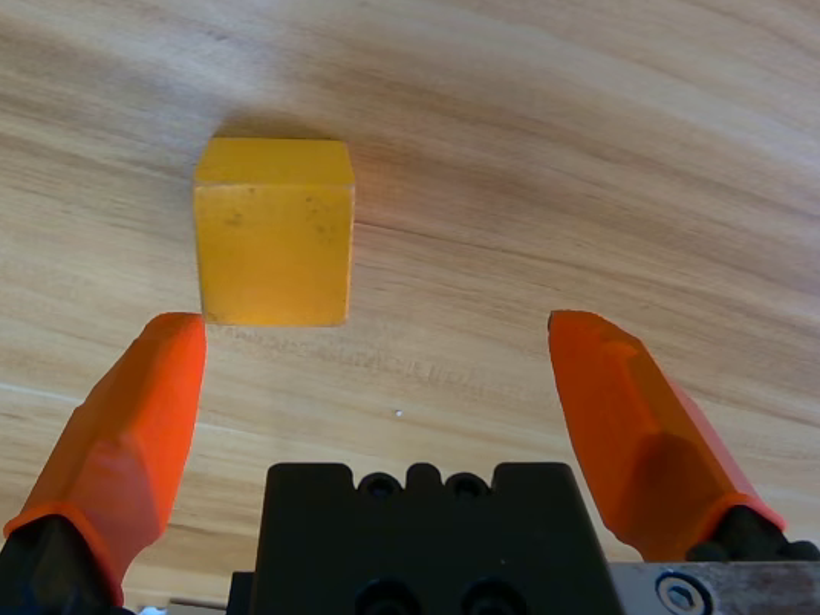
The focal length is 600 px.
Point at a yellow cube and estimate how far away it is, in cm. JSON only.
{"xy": [274, 199], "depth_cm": 14.3}
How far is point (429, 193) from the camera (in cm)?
18.5
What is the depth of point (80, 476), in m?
0.090
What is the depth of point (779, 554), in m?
0.085
